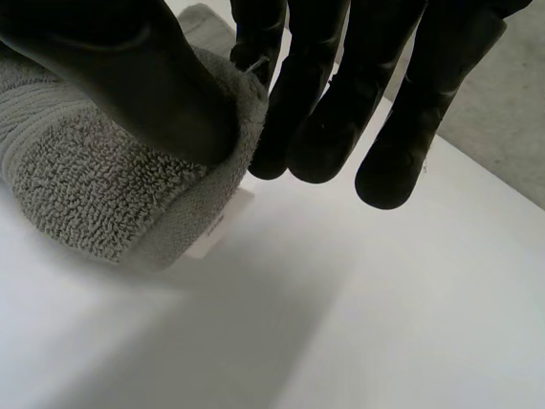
(1) How far do you reckon the spot at (x=166, y=364) is from the spot at (x=11, y=312) (inches)?
Solution: 2.7 inches
(2) How much distance separates the camera from the spot at (x=85, y=376) (inches)?
Solution: 5.9 inches
(3) Camera-to-spot at (x=504, y=320) range (inches)?
Solution: 12.1 inches
(4) Which of the spot at (x=166, y=364) and the spot at (x=303, y=258) is at the front, depth-wise?
Solution: The spot at (x=166, y=364)
(5) What's the z-distance of the spot at (x=504, y=192) from the camera (inches)?
Solution: 21.2 inches
